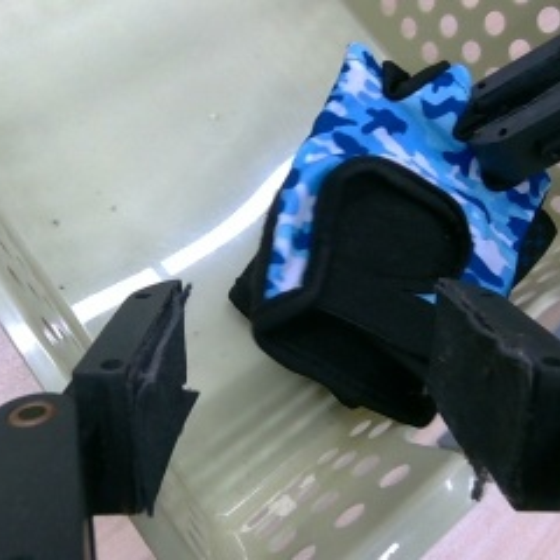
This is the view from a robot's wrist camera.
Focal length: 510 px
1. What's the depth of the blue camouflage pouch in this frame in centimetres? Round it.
16 cm.
